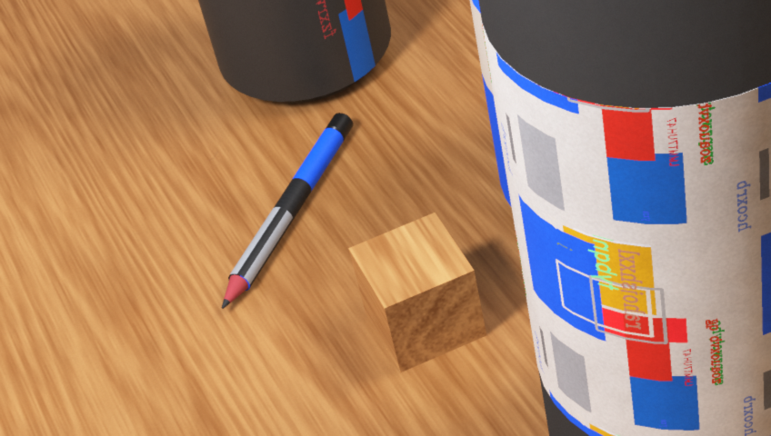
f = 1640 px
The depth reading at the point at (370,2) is 55.6 centimeters.
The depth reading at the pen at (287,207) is 52.4 centimeters.
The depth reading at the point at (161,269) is 52.3 centimeters.
